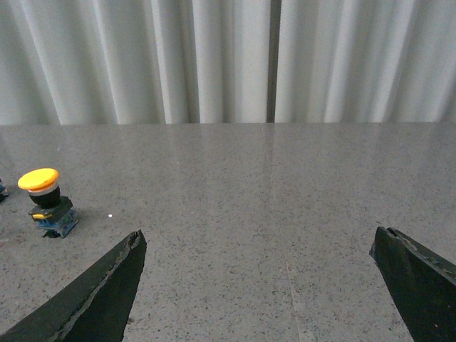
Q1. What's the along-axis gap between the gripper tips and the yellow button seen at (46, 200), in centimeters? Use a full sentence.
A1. The gripper's remaining advance to be level with the yellow button seen at (46, 200) is 17.4 centimeters.

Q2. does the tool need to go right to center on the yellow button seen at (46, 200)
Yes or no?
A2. No.

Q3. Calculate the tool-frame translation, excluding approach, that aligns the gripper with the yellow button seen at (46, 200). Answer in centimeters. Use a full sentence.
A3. Move the gripper 20.6 centimeters to the left and 10.8 centimeters down.

